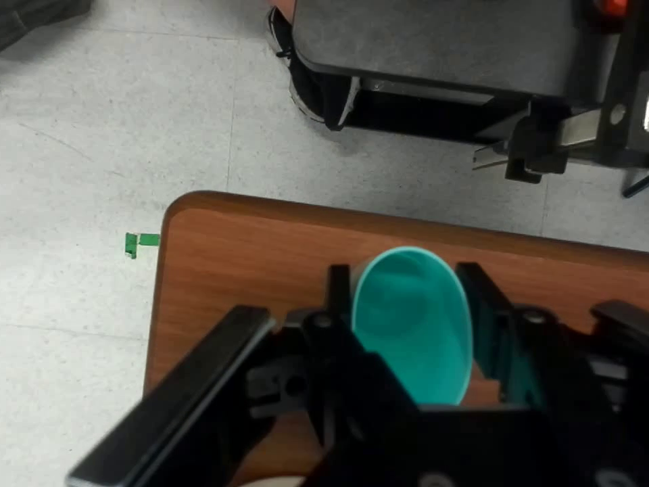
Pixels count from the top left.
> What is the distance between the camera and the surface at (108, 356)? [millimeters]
The camera is 1001 mm from the surface at (108, 356).
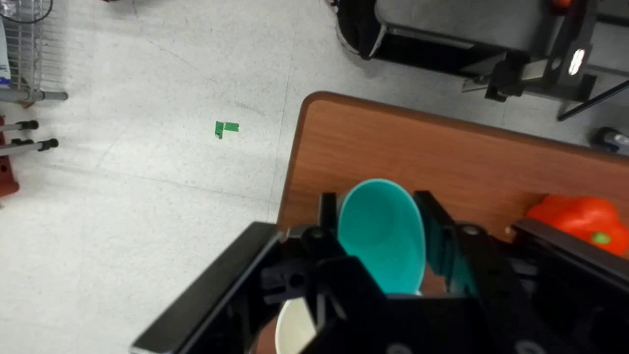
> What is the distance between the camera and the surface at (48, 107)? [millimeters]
The camera is 1120 mm from the surface at (48, 107).
